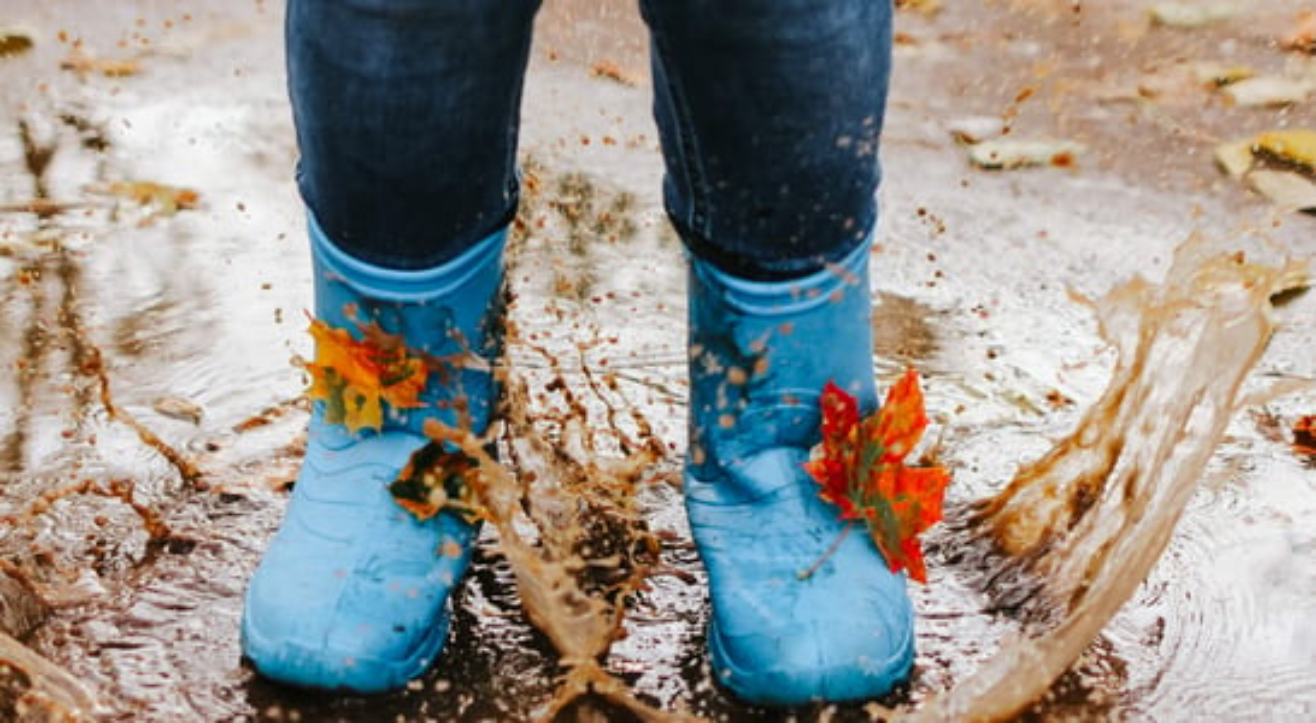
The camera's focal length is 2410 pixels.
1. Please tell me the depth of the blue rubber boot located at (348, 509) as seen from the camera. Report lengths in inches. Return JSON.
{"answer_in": 56.1}
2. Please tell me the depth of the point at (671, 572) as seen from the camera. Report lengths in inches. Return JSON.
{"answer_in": 59.1}
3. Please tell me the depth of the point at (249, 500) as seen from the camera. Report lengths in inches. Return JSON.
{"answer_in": 61.8}
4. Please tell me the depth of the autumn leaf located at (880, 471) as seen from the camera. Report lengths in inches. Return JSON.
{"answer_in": 55.5}
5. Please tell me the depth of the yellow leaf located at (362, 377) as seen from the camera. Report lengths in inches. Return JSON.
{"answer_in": 55.8}
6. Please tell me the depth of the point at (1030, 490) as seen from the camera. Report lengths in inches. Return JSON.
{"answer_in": 60.8}
